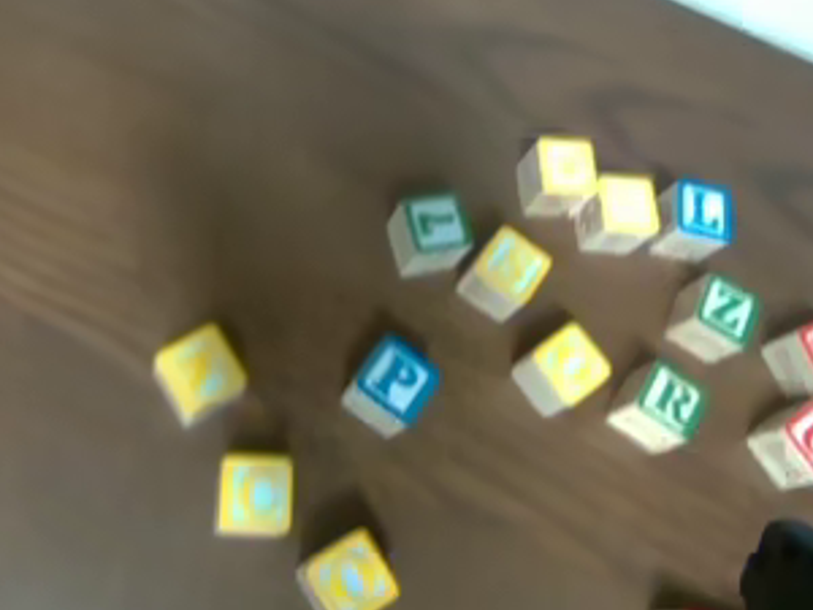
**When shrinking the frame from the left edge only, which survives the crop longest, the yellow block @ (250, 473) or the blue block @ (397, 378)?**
the blue block

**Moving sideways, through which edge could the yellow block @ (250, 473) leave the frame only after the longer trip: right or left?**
right

